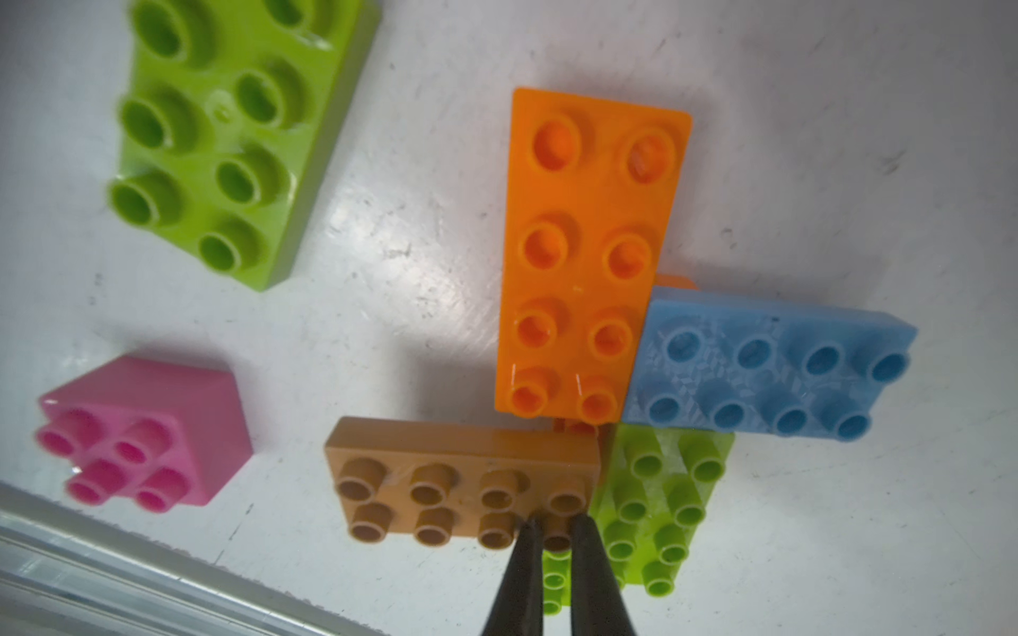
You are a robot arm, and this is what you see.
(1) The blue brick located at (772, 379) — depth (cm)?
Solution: 8.7 cm.
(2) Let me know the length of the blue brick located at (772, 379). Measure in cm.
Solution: 6.1 cm.
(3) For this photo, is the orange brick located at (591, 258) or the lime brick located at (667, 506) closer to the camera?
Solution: The orange brick.
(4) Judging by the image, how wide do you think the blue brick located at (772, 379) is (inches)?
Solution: 1.3 in.
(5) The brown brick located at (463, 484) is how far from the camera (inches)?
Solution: 3.6 in.
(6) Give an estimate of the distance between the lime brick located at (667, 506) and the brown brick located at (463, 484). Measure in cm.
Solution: 5.9 cm.
